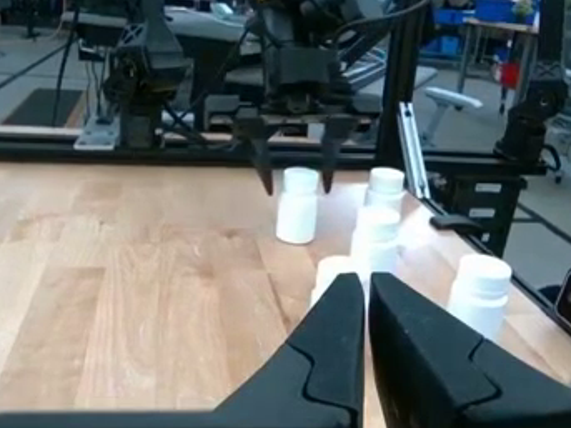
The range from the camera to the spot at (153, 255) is 50.3 centimeters.
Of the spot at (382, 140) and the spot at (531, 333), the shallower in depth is the spot at (531, 333).
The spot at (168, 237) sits 53.9 centimeters from the camera.
